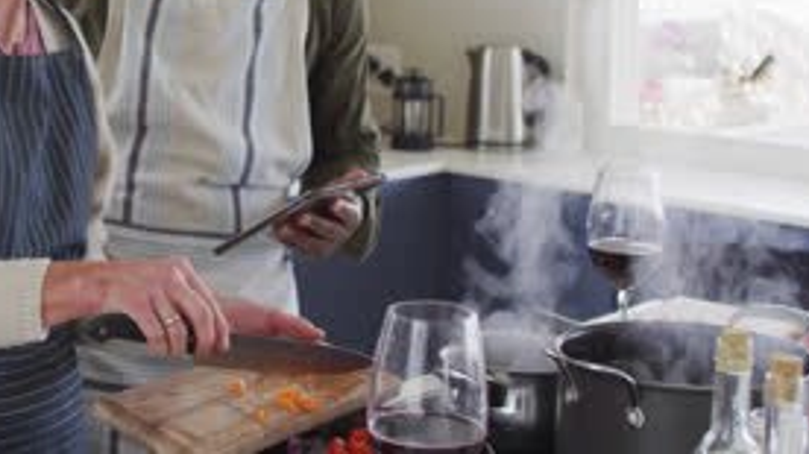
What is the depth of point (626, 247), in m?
1.564
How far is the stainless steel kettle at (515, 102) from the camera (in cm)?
379.1
